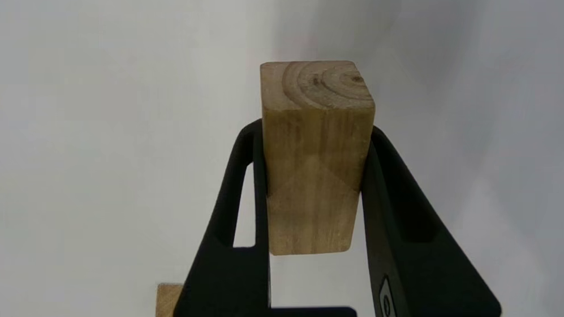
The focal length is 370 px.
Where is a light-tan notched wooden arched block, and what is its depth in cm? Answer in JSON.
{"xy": [316, 155], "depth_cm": 10.3}
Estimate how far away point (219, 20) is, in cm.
16.7
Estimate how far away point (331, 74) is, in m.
0.108
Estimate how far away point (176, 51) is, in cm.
17.7
